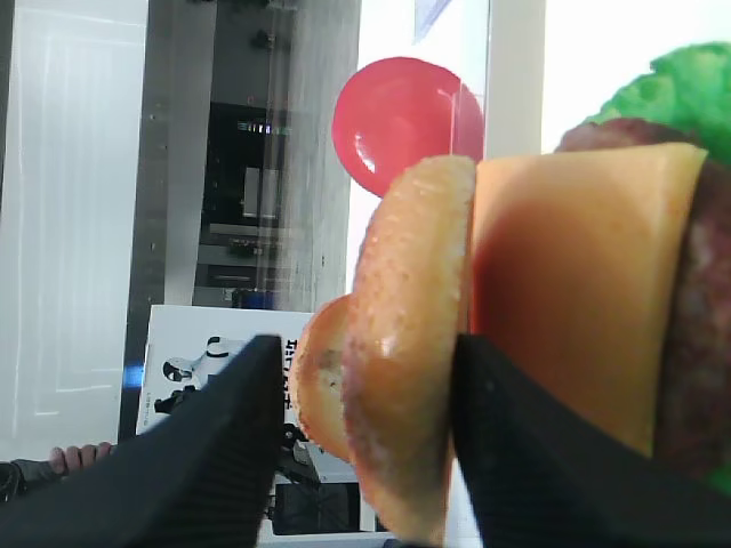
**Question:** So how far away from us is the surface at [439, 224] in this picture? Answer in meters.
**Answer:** 0.112 meters.

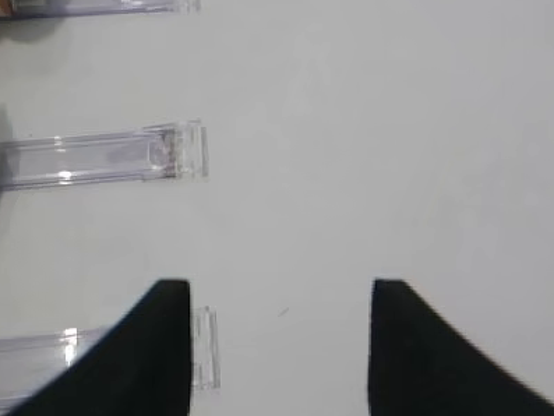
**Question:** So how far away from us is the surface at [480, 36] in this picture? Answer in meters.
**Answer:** 0.459 meters.

